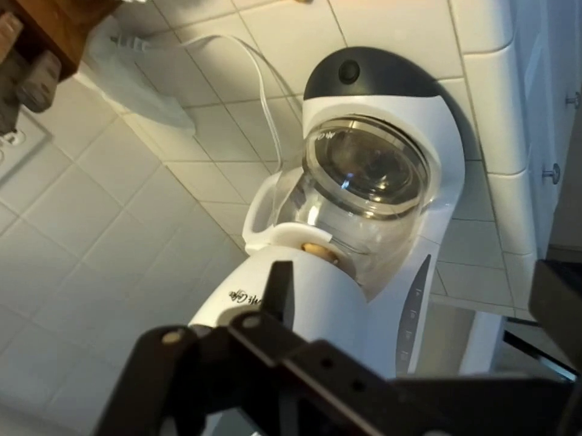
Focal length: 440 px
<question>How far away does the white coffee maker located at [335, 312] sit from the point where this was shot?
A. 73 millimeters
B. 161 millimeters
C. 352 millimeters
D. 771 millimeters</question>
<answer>C. 352 millimeters</answer>
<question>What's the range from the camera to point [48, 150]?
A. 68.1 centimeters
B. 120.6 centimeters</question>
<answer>A. 68.1 centimeters</answer>
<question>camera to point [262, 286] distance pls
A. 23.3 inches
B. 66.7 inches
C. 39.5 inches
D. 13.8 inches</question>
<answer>D. 13.8 inches</answer>
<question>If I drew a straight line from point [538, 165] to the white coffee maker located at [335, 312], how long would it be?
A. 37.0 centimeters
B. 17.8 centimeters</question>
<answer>A. 37.0 centimeters</answer>
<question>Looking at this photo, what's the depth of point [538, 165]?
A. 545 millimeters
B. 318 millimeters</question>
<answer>A. 545 millimeters</answer>
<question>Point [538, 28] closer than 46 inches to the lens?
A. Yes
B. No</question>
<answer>A. Yes</answer>
